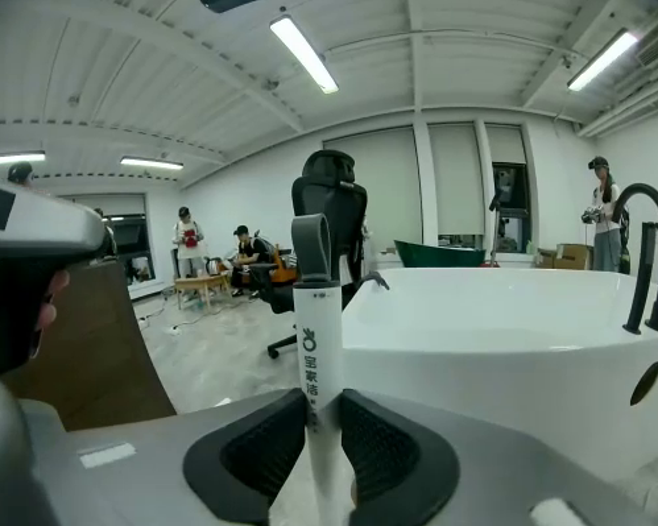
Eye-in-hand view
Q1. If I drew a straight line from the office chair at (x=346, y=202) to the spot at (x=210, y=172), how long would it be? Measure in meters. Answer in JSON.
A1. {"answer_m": 4.35}

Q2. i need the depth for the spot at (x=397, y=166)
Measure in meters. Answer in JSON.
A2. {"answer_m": 2.97}

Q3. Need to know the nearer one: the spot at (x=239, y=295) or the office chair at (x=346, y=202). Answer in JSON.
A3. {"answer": "office chair at (x=346, y=202)"}

